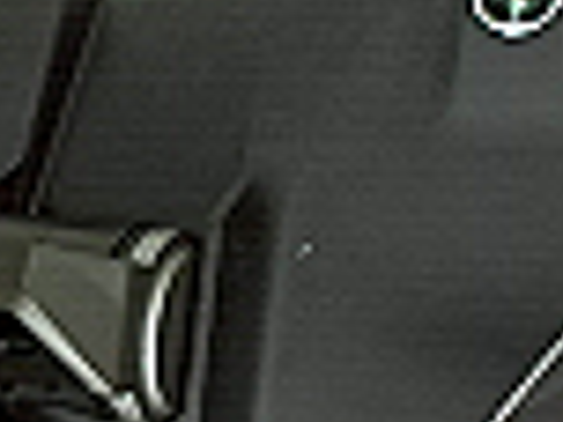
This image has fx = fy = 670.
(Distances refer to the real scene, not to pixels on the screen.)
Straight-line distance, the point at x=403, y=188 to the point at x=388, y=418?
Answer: Roughly 14 centimetres.
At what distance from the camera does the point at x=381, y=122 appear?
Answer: I'd say 45 centimetres.
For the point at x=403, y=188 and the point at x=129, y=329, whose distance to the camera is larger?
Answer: It's the point at x=403, y=188.
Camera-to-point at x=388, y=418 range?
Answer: That's 41 centimetres.
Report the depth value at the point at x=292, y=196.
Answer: The depth is 45 centimetres.
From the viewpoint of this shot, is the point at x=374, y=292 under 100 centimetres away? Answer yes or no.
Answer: yes
